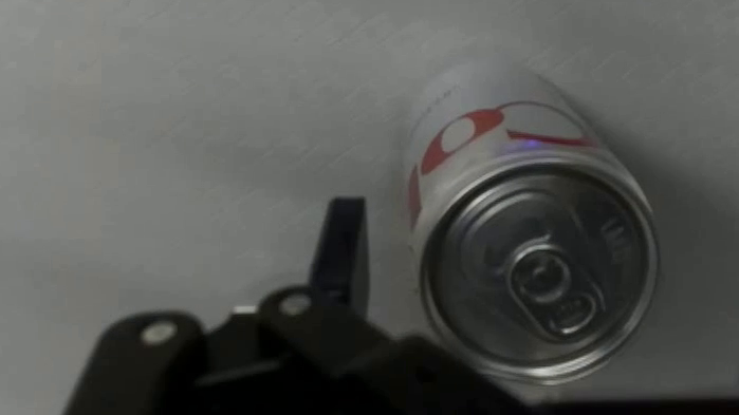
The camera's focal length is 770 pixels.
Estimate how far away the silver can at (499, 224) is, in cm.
16.6
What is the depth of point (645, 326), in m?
0.295
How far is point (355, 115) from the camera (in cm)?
26.3
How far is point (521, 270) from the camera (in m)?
0.168
